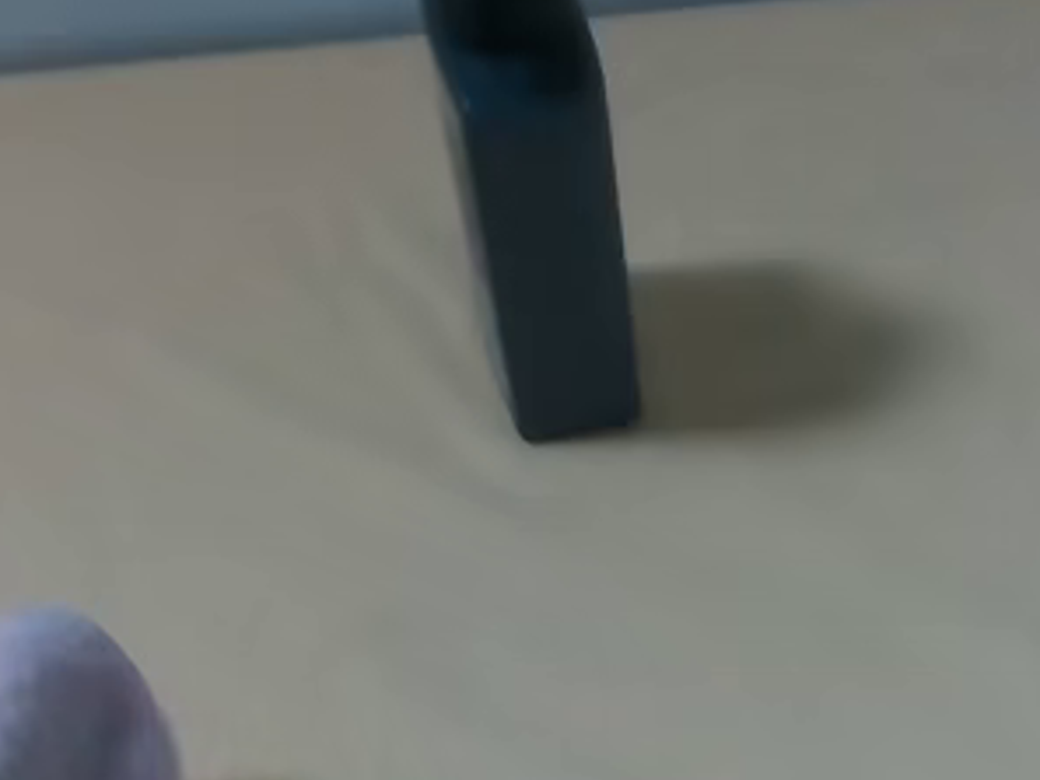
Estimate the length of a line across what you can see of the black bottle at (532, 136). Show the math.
Real size: about 3.4 cm
Edge pixels: (454, 152), (606, 122)
Apparent size = sqrt((606 - 454)^2 + (152 - 122)^2) = 155 px
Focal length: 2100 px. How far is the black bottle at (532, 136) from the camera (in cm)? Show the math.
Distance = focal length * real size / apparent size = 2100 * 3.4 / 155 = 46.1 cm
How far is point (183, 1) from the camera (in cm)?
65.9
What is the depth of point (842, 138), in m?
0.611
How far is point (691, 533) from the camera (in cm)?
51.1
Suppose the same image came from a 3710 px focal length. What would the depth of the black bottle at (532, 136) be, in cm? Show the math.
Distance = focal length * real size / apparent size = 3710 * 3.4 / 155 = 81.4 cm
